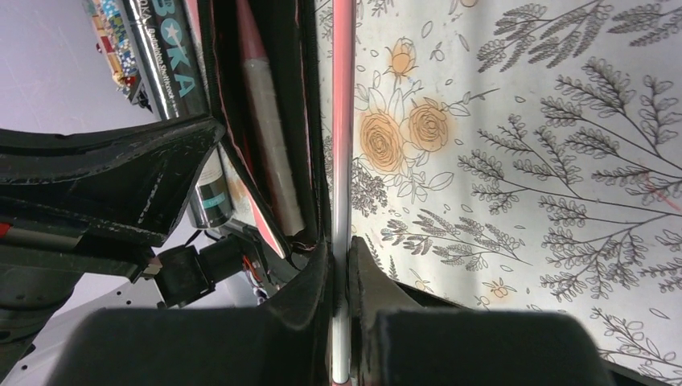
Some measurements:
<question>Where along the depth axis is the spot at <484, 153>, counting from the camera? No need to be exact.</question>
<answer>0.17 m</answer>
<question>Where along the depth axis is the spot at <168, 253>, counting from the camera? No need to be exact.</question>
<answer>0.51 m</answer>
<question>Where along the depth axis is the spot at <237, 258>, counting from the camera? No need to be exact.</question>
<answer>0.57 m</answer>
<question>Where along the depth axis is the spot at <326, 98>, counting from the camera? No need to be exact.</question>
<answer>0.25 m</answer>
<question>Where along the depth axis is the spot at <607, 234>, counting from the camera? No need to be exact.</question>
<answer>0.14 m</answer>
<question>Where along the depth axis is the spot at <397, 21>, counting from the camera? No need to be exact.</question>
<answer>0.18 m</answer>
